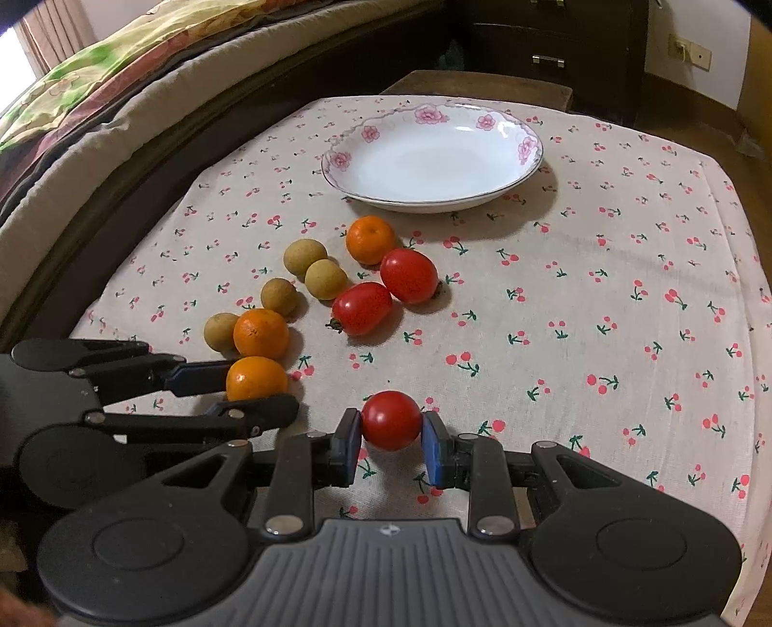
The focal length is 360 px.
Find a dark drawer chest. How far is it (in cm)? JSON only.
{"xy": [580, 61], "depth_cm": 66.6}
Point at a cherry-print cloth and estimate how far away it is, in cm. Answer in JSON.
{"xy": [601, 316], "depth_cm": 19.2}
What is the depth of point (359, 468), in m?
0.17
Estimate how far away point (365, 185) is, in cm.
28.7
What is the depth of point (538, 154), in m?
0.24
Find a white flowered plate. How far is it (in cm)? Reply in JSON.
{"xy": [457, 155], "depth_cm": 29.4}
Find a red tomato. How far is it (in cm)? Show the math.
Position in the image: (390, 414)
Opposite edges: (392, 390), (392, 450)
Size in the image = 450 - 390 = 60 px
Real size ≈ 2.4 cm
Distance from the camera = focal length * real size / size in the image = 360 * 2.4 / 60 = 14.4 cm
